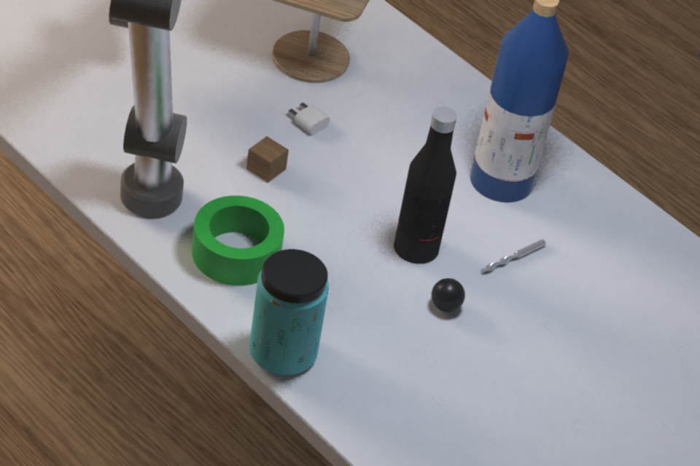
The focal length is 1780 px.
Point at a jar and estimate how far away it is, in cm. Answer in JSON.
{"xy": [289, 312], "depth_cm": 205.3}
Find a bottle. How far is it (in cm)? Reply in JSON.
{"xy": [520, 105], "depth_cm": 228.6}
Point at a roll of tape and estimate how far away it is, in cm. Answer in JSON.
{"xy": [239, 220], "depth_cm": 228.6}
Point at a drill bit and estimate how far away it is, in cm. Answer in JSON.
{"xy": [515, 255], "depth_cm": 232.5}
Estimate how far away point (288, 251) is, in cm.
208.8
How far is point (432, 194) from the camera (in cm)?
221.5
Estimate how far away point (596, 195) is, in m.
2.44
